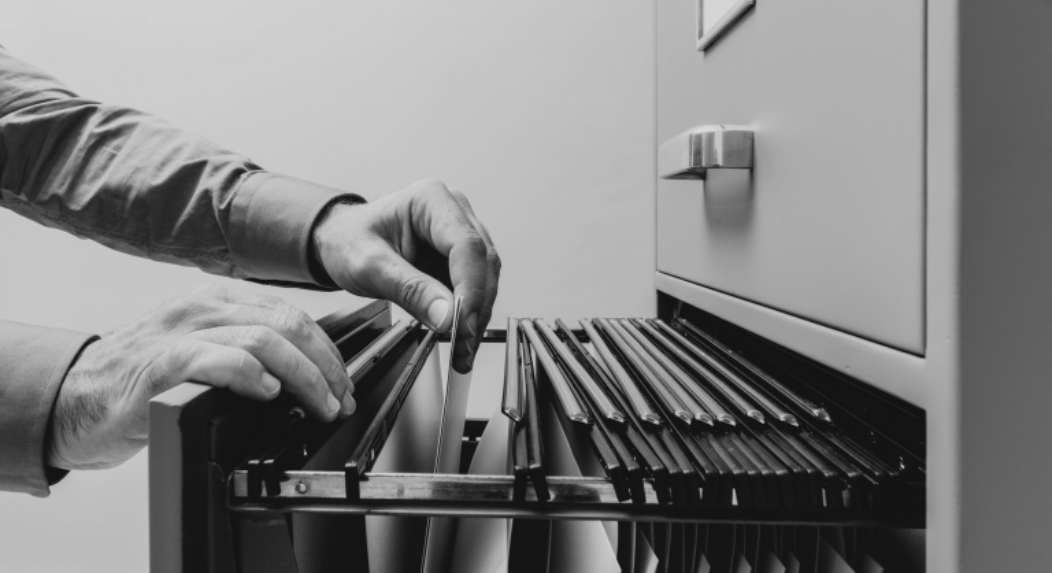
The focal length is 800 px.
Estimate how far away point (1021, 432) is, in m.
0.270
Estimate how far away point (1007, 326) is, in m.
0.270
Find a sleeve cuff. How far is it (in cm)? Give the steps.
Pixel: (278, 226)
Edges: (258, 278), (296, 178)
Size in pixels = sqrt((296 - 258)**2 + (278 - 178)**2) = 107 px
Actual size ~ 7.8 cm
Distance = focal length * actual size / size in pixels = 800 * 7.8 / 107 = 58.3 cm
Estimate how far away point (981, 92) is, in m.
0.270
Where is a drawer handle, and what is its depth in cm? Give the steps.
Pixel: (704, 151)
Edges: (658, 163), (751, 140)
Size in pixels = sqrt((751 - 658)**2 + (163 - 140)**2) = 96 px
Actual size ~ 5.1 cm
Distance = focal length * actual size / size in pixels = 800 * 5.1 / 96 = 42.5 cm
